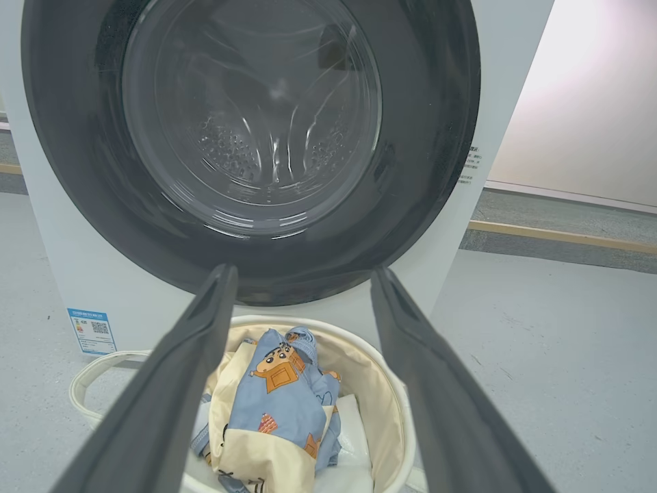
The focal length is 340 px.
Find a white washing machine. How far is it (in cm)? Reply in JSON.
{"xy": [256, 134], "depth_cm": 43.4}
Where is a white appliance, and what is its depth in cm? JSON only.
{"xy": [120, 300], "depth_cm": 54.1}
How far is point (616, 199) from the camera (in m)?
1.508
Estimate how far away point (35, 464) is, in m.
0.487
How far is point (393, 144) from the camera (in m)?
0.387
